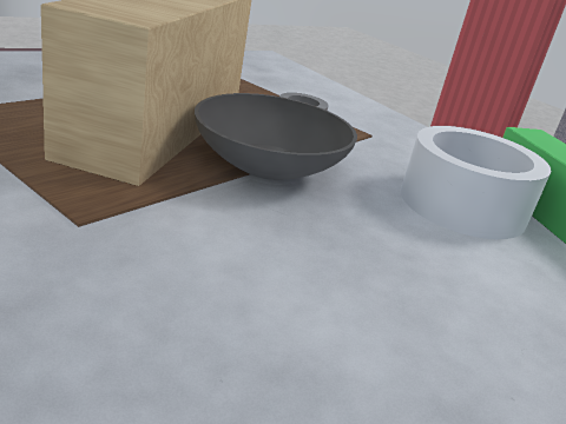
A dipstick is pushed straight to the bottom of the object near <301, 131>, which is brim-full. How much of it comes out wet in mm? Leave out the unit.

33

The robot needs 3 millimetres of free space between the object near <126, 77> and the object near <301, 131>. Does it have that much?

Yes

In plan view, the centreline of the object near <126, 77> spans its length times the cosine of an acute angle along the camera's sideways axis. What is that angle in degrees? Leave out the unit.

76

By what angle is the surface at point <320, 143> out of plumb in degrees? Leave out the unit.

48

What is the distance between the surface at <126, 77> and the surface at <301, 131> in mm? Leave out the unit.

174

